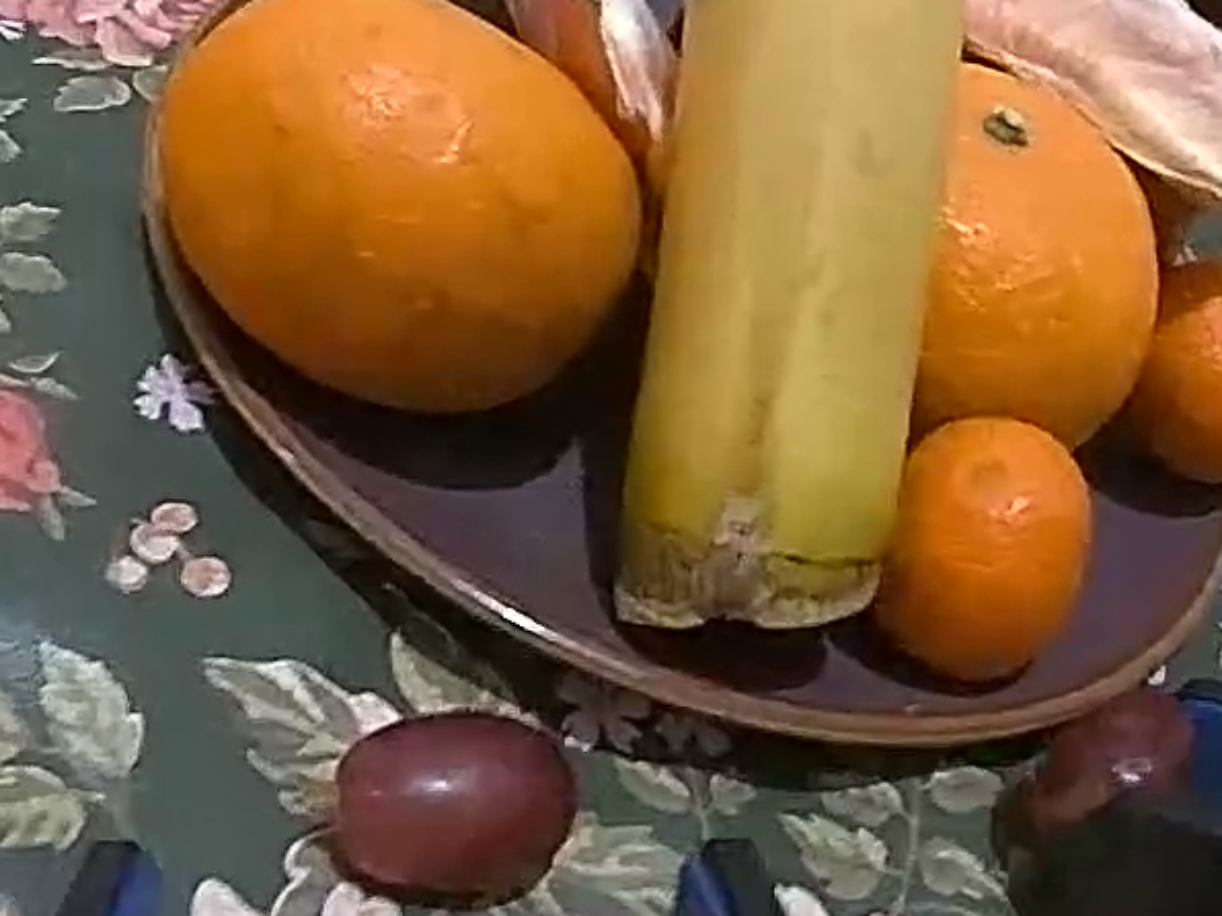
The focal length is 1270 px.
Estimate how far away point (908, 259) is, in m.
0.13
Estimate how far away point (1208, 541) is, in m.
0.18
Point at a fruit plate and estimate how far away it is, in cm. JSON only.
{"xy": [500, 512], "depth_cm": 16.8}
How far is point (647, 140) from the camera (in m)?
0.15
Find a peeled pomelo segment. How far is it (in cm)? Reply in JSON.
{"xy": [1058, 1], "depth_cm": 17.7}
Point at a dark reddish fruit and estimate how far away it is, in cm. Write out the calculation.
Location: (452, 808)
Opposite edges: (335, 798), (571, 816)
Size in pixels = √((571 - 335)² + (816 - 798)²) = 237 px
Physical size ≈ 2.5 cm
Distance from the camera = focal length × physical size / size in pixels = 1270 × 2.5 / 237 = 13.4 cm
